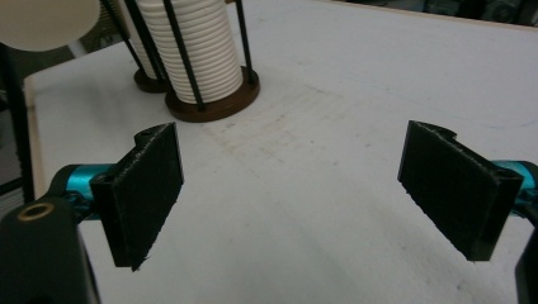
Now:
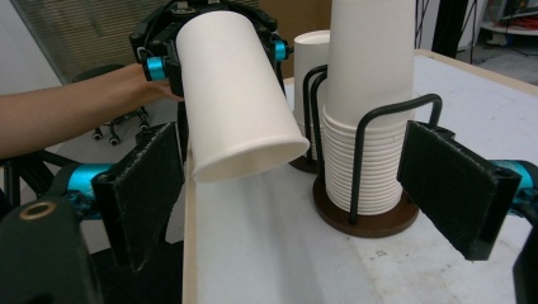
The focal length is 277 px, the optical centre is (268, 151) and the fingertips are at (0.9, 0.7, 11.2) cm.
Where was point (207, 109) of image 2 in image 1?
out of view
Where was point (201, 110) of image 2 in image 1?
out of view
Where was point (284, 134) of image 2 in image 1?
out of view
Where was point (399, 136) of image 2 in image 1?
[209, 7]
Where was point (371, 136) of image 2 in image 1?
[181, 9]
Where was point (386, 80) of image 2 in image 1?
out of view
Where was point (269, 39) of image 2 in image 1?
out of view
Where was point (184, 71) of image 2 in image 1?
out of view
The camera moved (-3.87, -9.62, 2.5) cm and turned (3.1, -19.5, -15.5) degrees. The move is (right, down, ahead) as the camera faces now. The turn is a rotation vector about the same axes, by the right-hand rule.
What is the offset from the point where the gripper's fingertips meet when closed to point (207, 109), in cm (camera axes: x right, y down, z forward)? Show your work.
Match in image 1: out of view, so can't triangulate
Estimated depth ≈ 14.7 cm
Right of the camera = (x − centre x) × depth / focal length = (207 − 268) × 14.7 / 277 = -3.2 cm
Down from the camera = (y − centre y) × depth / focal length = (109 − 151) × 14.7 / 277 = -2.2 cm
From the fingertips = (right, down, depth) − fingertips = (-3.2, -2.2, 14.7) − (0.9, 0.7, 11.2) = (-4.1, -2.9, 3.5) cm
Between the fingers? no
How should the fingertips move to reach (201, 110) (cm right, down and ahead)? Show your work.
Match in image 1: out of view, so can't triangulate
Estimated depth ≈ 14.9 cm
Right of the camera = (x − centre x) × depth / focal length = (201 − 268) × 14.9 / 277 = -3.6 cm
Down from the camera = (y − centre y) × depth / focal length = (110 − 151) × 14.9 / 277 = -2.2 cm
From the fingertips = (right, down, depth) − fingertips = (-3.6, -2.2, 14.9) − (0.9, 0.7, 11.2) = (-4.5, -2.9, 3.7) cm
Between the fingers? no
